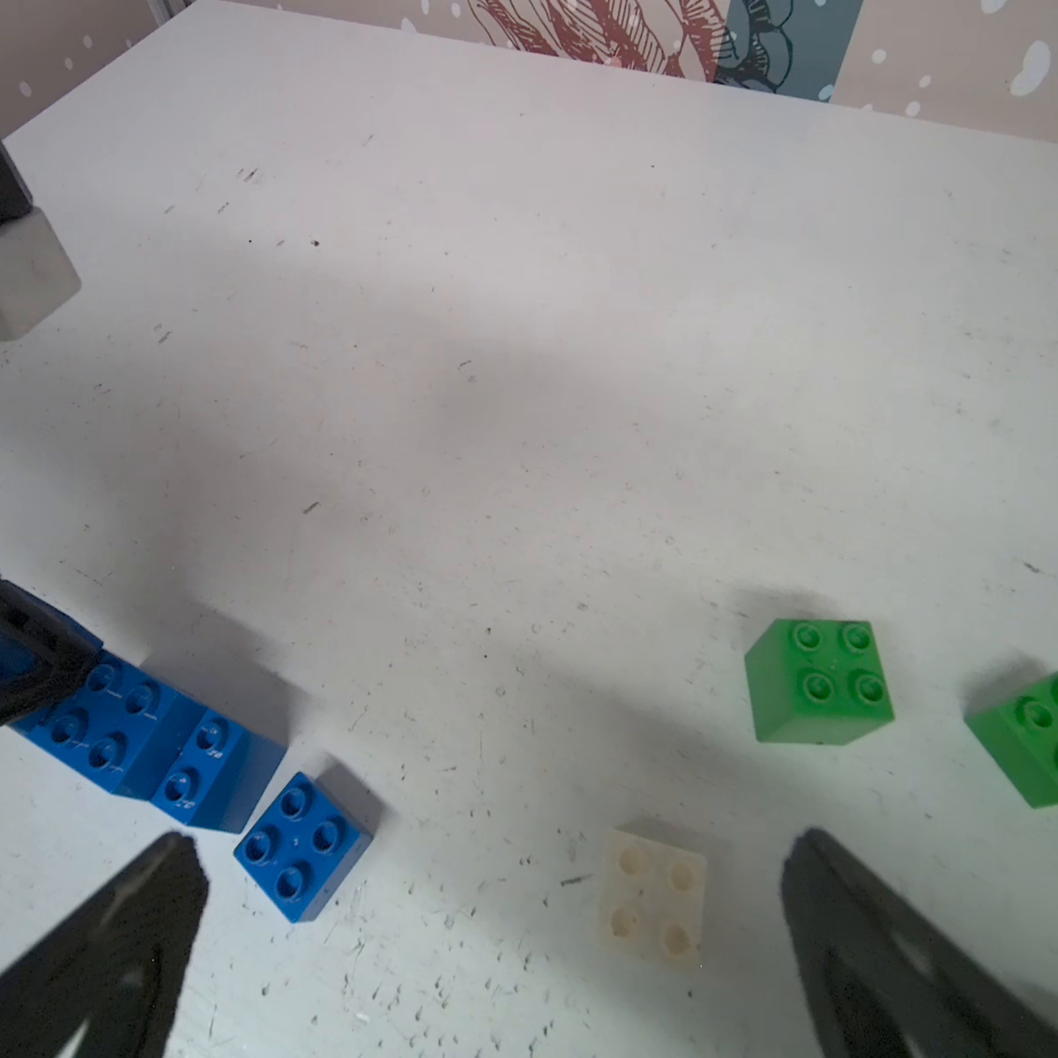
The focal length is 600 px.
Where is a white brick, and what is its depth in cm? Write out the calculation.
Location: (656, 902)
Edge pixels: (600, 889), (703, 904)
Size in the image = sqrt((703 - 600)^2 + (904 - 889)^2) = 104 px
True size ≈ 3.2 cm
Depth = focal length * true size / size in the image = 600 * 3.2 / 104 = 18.5 cm
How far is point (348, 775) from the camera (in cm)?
23.0
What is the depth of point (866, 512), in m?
0.268
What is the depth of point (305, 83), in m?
0.492
